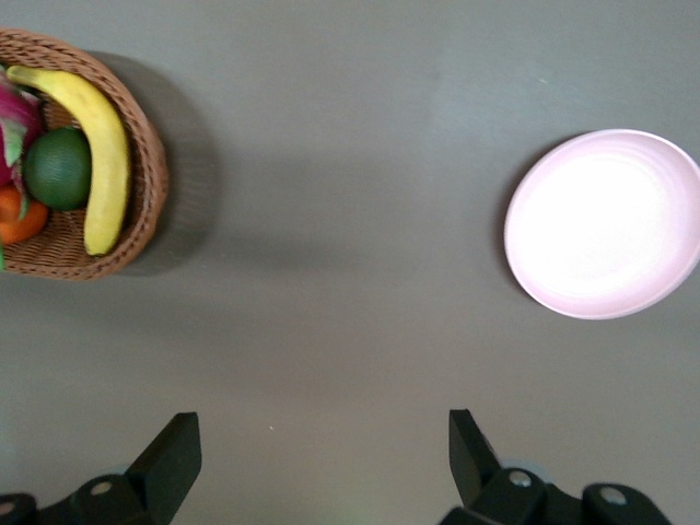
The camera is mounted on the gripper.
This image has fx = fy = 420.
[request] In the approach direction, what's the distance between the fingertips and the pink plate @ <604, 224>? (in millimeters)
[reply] 288 mm.
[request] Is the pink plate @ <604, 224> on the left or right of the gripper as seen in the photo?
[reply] Right.
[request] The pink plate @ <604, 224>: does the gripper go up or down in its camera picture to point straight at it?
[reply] Up.
